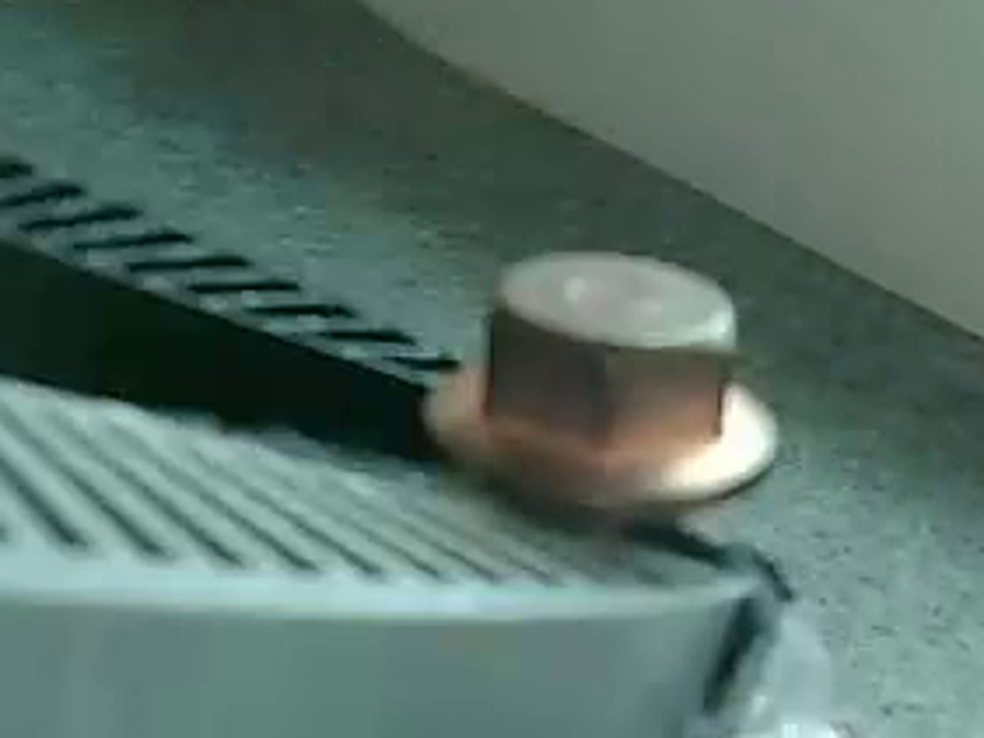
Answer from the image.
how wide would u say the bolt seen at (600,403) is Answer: about 2 centimetres
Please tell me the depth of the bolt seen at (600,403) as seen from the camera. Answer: about 9 centimetres
